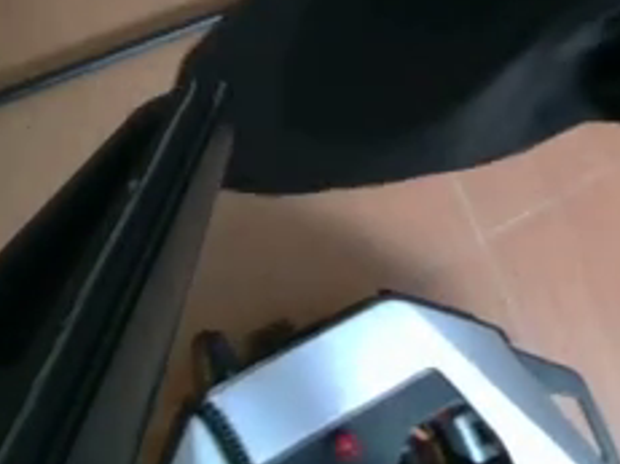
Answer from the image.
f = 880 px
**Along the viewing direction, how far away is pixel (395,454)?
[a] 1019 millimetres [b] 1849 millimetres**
a

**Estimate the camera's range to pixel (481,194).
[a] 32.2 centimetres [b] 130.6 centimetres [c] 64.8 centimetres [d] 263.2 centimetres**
b

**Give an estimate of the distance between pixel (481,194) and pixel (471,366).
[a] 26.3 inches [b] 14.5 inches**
b

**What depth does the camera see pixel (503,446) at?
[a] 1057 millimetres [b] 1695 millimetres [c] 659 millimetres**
a

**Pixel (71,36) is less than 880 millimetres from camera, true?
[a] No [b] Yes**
a

